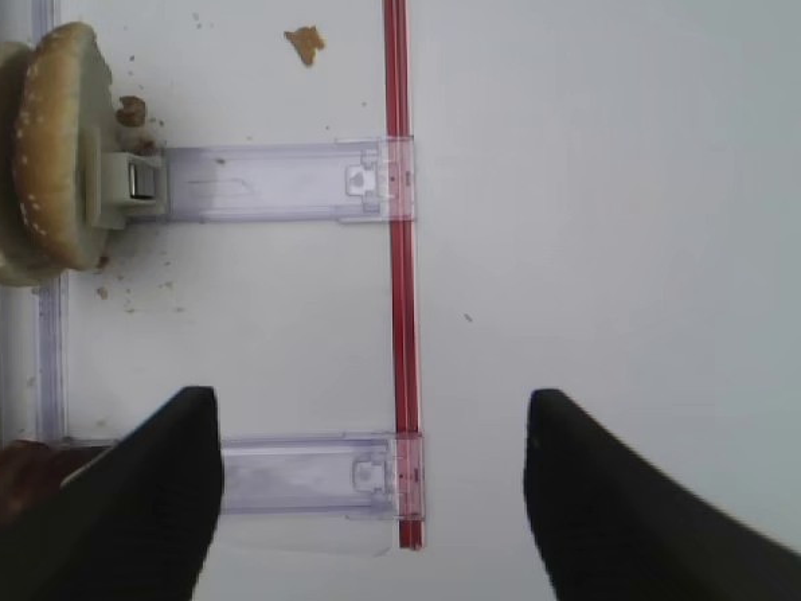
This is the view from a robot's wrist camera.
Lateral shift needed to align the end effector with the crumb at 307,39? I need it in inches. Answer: Probably 1.2 inches to the left.
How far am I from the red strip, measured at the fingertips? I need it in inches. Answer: The gap is 7.3 inches.
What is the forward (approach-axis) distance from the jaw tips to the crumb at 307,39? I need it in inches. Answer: 8.7 inches or so.
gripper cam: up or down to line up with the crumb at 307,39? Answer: Move up in the image.
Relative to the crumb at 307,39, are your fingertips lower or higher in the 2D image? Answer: The fingertips are lower in the 2D image.
